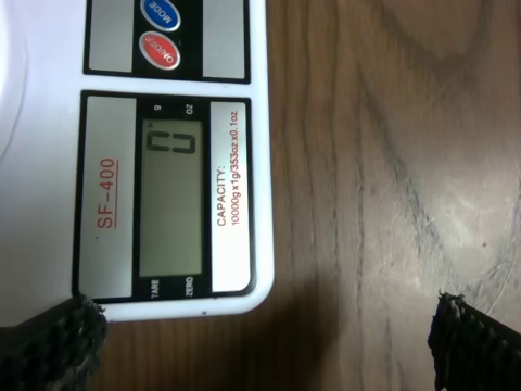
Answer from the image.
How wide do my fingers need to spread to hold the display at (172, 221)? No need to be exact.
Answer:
20 mm wide.
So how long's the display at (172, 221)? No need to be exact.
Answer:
52 mm or so.
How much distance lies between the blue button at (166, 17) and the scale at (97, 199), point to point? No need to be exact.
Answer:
Around 69 mm.
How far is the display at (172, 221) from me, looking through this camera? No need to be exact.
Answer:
Roughly 115 mm from the viewpoint.
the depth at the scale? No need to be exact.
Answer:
Roughly 112 mm from the viewpoint.
